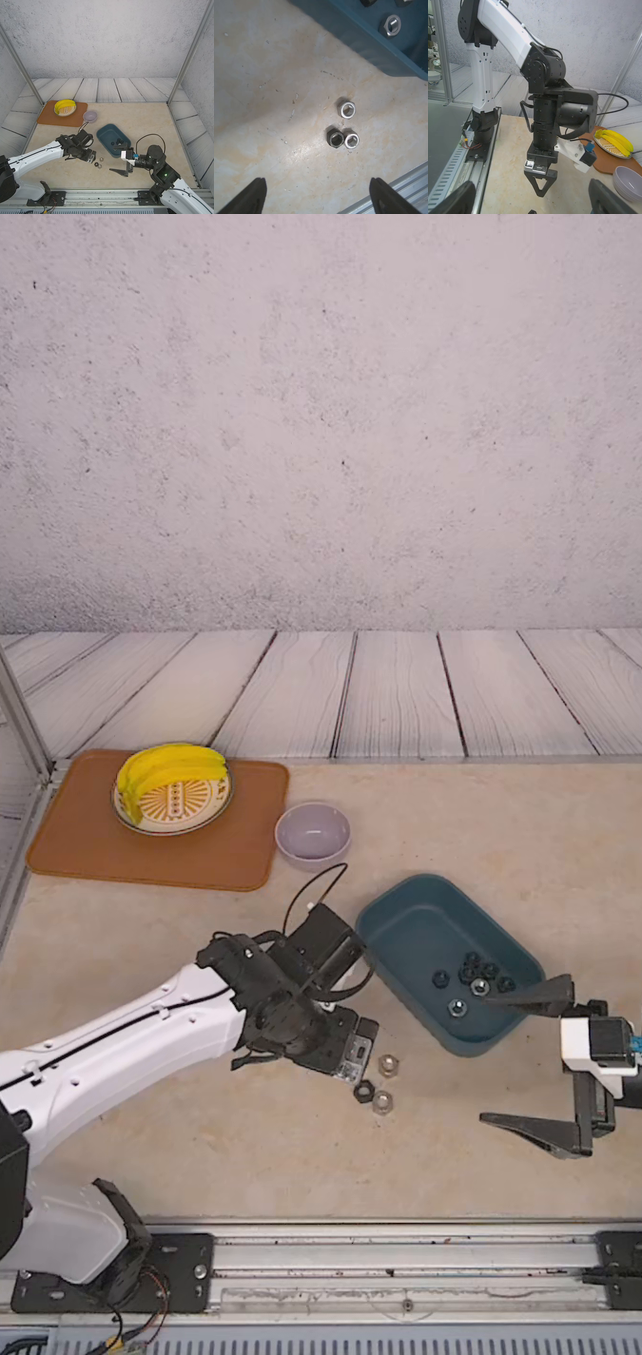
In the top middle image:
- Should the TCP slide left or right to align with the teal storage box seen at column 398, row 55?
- Right.
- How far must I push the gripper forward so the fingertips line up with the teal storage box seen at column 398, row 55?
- 5.9 centimetres.
